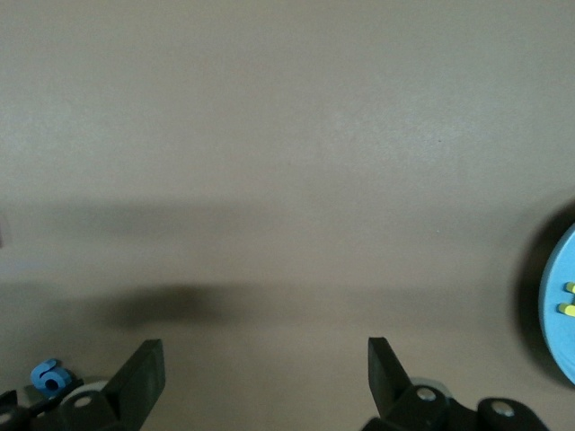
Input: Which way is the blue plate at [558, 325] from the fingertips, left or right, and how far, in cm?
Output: It comes to 25.2 centimetres right.
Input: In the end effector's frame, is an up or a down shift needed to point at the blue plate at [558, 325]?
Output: It's down in the gripper's frame.
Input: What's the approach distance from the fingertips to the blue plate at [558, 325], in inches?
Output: Looks like 5.4 inches.
